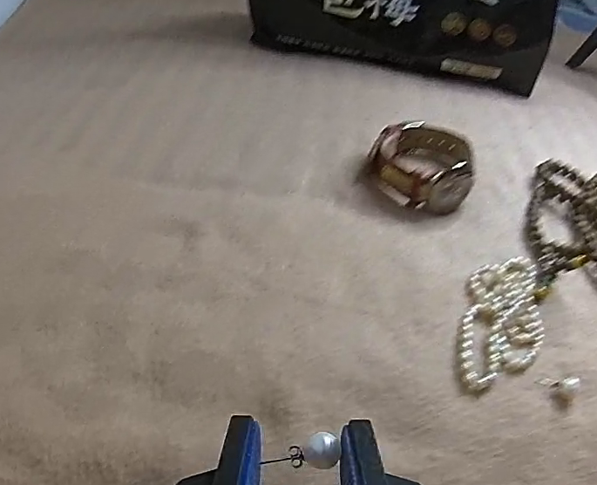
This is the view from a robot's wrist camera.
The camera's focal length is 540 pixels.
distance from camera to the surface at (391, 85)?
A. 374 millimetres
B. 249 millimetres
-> A.
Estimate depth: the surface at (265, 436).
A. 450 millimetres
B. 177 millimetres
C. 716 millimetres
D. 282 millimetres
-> B.
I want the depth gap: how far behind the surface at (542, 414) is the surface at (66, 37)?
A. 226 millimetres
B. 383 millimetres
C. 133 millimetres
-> A.
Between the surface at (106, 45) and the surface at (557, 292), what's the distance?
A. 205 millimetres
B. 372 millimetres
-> B.
